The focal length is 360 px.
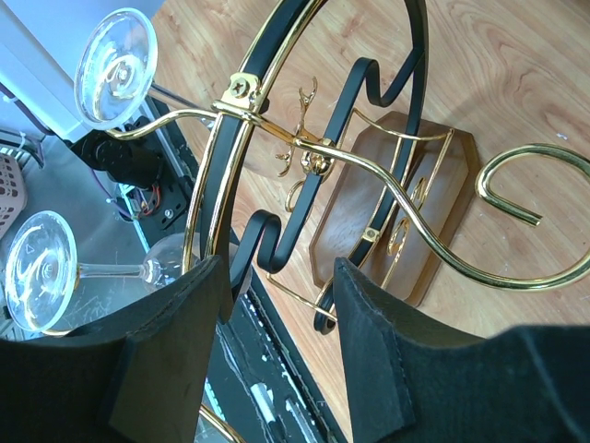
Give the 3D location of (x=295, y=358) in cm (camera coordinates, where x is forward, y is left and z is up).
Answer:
(43.5, -0.4, -16.9)

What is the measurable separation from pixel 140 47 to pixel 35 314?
16.1 cm

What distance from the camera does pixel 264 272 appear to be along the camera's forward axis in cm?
46.6

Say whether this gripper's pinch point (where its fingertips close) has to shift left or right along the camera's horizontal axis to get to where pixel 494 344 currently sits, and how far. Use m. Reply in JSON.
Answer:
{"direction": "right", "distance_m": 0.029}

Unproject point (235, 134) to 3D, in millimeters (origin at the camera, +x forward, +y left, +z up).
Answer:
(139, 22, 33)

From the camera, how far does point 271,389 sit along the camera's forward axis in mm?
443

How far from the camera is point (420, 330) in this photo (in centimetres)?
7.4

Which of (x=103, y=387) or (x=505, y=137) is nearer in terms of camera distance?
(x=103, y=387)

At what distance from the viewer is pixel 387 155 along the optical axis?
0.39m

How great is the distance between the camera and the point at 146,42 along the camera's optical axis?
0.622 feet

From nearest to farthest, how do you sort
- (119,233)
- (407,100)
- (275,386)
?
(407,100)
(275,386)
(119,233)

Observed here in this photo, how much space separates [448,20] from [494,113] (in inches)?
4.71

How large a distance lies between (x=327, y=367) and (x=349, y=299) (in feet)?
1.10

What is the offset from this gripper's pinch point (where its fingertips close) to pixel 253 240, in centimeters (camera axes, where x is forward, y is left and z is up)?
(3.6, 1.4, 0.9)

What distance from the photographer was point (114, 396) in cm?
6.0

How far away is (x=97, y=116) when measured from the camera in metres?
0.21

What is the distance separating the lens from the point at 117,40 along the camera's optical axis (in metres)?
0.20

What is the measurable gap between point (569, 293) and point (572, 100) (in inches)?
6.92

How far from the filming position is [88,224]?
2.149 feet

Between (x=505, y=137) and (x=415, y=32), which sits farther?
(x=505, y=137)

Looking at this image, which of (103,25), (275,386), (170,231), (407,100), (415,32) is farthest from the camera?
(170,231)

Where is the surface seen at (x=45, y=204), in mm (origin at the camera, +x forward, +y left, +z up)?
(735, 510, 30)

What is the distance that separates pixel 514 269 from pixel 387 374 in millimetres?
329

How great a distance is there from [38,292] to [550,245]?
402 mm

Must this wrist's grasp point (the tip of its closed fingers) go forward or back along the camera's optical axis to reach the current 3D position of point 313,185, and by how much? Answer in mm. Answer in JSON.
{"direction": "forward", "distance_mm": 70}

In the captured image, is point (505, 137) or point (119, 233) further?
point (119, 233)

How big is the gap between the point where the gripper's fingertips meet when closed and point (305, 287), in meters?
0.29
